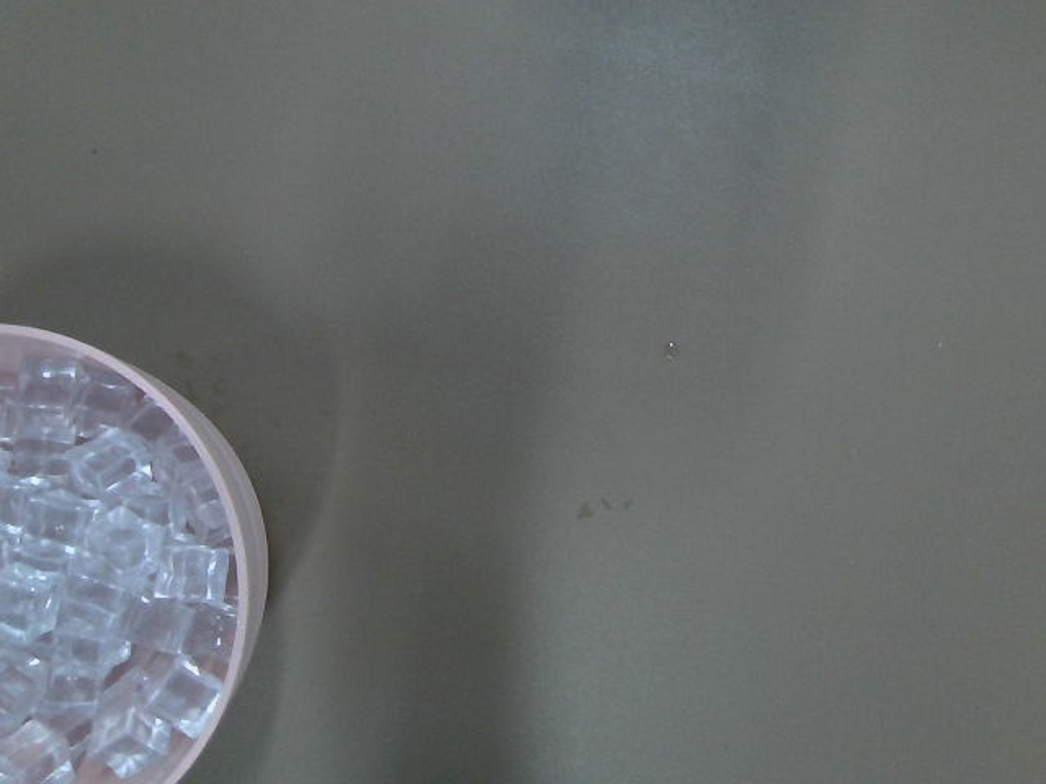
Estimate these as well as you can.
How far should the jaws open to grab the ice at x=193, y=570? The ice at x=193, y=570: about 0.027 metres.
What's the depth to the ice at x=193, y=570? It's about 0.311 metres away.
